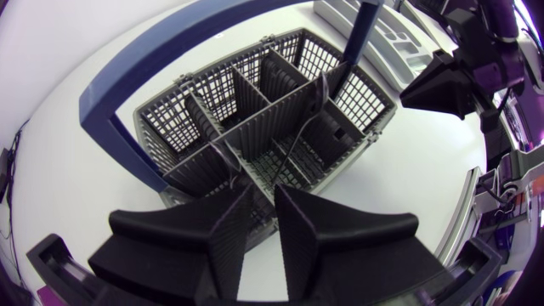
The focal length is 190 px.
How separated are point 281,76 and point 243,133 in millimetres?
86

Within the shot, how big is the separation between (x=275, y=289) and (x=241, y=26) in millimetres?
494

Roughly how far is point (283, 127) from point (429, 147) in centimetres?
31.7

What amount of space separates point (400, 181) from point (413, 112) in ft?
0.547

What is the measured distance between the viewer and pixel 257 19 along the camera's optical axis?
408 millimetres

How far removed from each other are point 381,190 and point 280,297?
0.672 feet

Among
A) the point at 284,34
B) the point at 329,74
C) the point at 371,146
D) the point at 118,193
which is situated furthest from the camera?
the point at 371,146

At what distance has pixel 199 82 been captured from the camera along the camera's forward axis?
18.5 centimetres

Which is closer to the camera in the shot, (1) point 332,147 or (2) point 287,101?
(2) point 287,101

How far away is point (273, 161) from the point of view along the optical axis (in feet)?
0.793

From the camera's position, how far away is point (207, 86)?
0.638 ft

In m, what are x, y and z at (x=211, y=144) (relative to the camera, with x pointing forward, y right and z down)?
(0.144, -0.041, 0.005)

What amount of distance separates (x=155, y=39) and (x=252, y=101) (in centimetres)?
15.2

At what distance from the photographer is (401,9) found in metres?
0.829

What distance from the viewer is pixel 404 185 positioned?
0.246 m

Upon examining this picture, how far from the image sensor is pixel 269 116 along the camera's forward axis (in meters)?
0.170

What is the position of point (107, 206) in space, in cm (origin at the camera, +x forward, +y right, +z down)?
(21.0, -24.1, 10.5)

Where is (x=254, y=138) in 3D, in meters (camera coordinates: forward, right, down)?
(0.188, -0.009, -0.001)

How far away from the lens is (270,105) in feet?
0.520

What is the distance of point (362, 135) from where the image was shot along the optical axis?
159 millimetres

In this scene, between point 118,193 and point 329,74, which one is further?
point 118,193

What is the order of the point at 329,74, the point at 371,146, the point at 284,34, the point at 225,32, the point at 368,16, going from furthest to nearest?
the point at 225,32, the point at 371,146, the point at 284,34, the point at 329,74, the point at 368,16

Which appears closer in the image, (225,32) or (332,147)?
(332,147)
